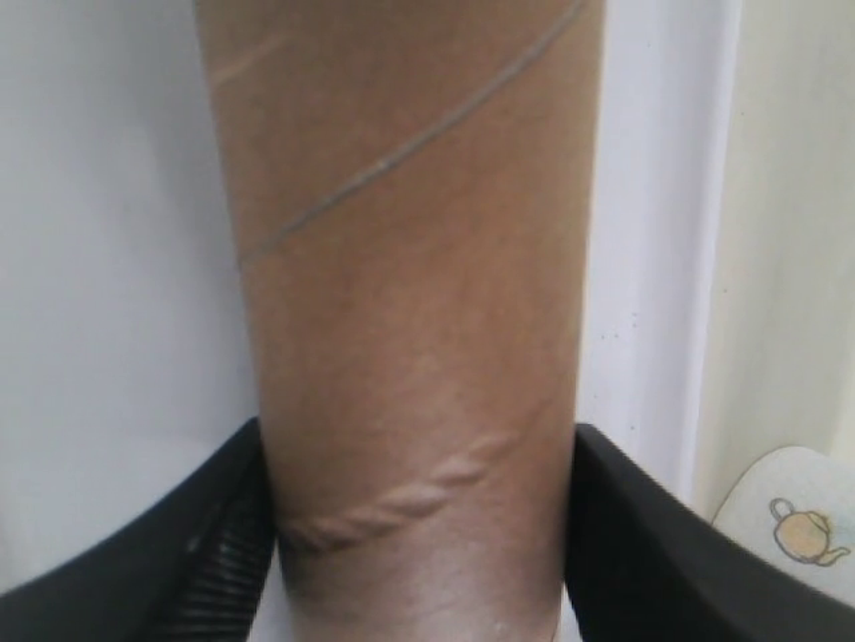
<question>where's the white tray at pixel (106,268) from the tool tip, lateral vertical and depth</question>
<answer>left 54 mm / up 36 mm / forward 7 mm</answer>
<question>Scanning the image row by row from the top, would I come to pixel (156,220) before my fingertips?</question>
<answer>yes</answer>
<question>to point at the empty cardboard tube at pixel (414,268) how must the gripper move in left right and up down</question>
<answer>left 1 mm / up 49 mm</answer>
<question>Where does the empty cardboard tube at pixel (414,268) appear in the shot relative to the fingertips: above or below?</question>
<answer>above</answer>
